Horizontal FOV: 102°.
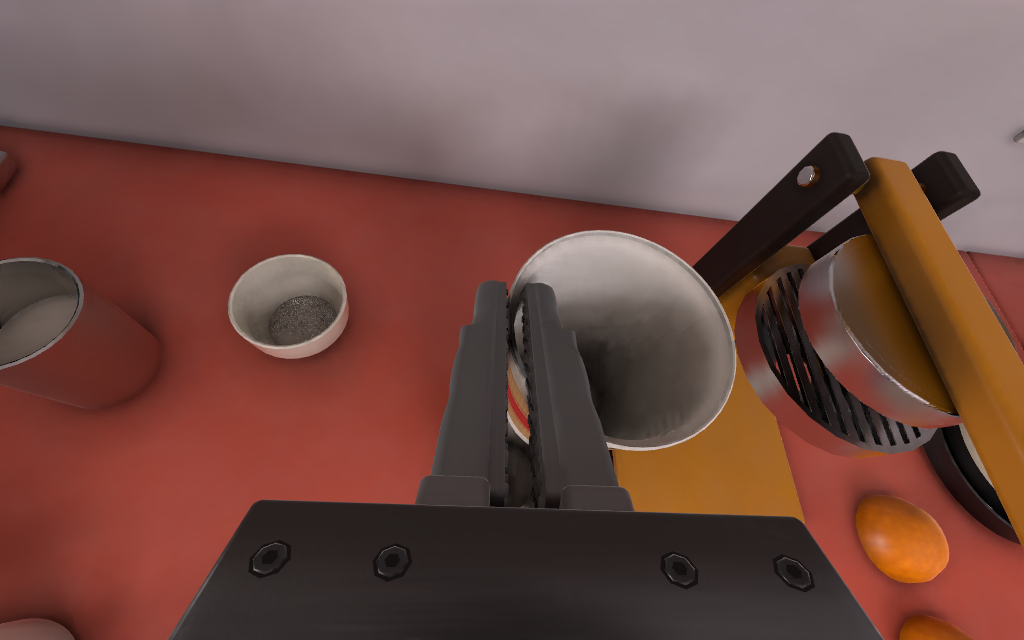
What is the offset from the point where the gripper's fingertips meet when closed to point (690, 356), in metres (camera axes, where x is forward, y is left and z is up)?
(0.013, -0.076, -0.024)

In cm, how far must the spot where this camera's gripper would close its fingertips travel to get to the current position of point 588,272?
4.7

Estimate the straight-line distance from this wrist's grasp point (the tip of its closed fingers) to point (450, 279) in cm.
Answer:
28.3

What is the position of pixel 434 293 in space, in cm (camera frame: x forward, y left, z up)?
(43.0, 8.0, 2.7)

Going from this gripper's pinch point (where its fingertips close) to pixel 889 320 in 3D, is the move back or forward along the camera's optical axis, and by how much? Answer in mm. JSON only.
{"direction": "forward", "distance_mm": 49}

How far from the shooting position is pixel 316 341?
13.32 inches

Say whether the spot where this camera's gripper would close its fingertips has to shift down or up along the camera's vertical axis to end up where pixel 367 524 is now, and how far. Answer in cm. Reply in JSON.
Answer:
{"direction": "down", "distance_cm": 3.6}

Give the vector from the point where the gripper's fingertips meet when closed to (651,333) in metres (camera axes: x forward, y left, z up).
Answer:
(0.037, -0.067, -0.014)

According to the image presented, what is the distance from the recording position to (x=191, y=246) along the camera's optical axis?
0.404 metres

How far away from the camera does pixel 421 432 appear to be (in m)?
0.367

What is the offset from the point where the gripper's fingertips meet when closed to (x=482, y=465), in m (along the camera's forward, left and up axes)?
(-0.088, 0.007, -0.036)

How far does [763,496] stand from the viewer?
0.386m

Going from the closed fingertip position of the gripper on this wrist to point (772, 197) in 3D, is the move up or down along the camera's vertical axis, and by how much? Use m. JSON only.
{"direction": "up", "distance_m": 0.073}

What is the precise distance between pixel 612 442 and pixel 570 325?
10.4 cm

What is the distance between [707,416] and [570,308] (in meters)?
0.091

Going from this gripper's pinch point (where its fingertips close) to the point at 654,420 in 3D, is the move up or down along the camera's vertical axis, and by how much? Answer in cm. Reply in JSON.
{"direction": "down", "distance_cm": 5.2}

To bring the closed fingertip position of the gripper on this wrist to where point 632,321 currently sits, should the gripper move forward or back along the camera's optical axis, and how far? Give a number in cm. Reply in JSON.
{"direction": "forward", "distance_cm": 4.4}

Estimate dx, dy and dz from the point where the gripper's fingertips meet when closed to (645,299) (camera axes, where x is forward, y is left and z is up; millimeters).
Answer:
(30, -62, 2)

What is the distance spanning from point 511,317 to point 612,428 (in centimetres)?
10.5

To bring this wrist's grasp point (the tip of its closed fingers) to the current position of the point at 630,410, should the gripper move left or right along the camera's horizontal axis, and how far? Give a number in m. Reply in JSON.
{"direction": "right", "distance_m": 0.061}
